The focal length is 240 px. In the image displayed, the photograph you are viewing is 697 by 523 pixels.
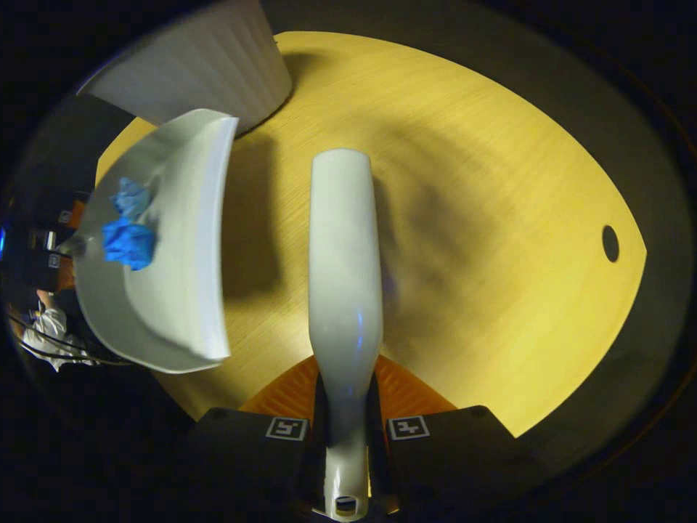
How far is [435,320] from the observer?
17.2 centimetres

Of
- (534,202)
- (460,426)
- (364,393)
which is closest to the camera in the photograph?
(460,426)

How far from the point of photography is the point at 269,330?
0.183 metres

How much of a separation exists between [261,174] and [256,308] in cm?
13.5

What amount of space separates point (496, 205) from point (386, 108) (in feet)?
0.483

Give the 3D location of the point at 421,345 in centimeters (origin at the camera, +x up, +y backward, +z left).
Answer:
(-7.8, -17.3, -6.0)

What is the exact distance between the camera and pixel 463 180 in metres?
0.173

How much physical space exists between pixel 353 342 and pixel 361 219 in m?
0.060

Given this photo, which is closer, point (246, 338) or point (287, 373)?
point (287, 373)

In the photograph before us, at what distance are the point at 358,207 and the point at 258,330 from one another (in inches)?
5.88

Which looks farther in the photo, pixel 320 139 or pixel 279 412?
pixel 320 139

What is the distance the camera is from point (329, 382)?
92mm

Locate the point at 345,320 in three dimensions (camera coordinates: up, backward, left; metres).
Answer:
(-0.027, -0.091, 0.001)

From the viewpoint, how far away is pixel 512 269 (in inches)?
6.62

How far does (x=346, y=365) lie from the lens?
90mm

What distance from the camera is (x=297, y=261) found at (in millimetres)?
183

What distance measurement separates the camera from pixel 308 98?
186 millimetres
